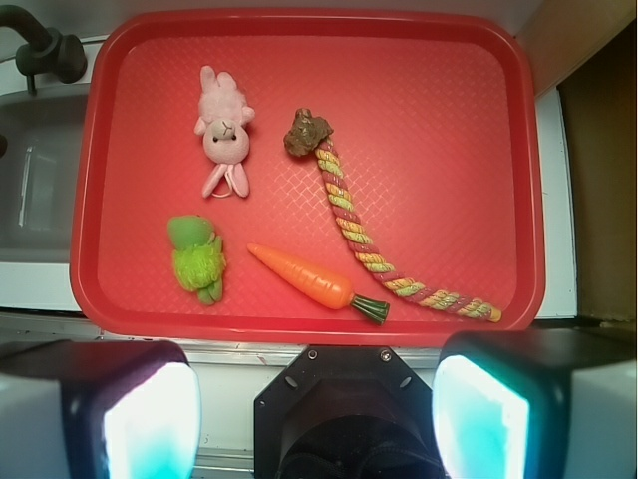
<question>the rock near (x=307, y=133) or the spot at pixel (x=27, y=144) nearer to camera</question>
<answer>the rock near (x=307, y=133)</answer>
<question>Tell me the distance between the camera and the tray near (x=448, y=121).</question>
<answer>31.5 centimeters</answer>
<question>Estimate the distance between the camera and the spot at pixel (x=128, y=130).</question>
<answer>33.2 centimeters</answer>
<question>Looking at this photo, what's the depth of the spot at pixel (x=205, y=410)?</question>
<answer>30.8 centimeters</answer>
<question>I'd like the distance from the camera to the spot at pixel (x=289, y=273).</question>
<answer>28.9 centimeters</answer>
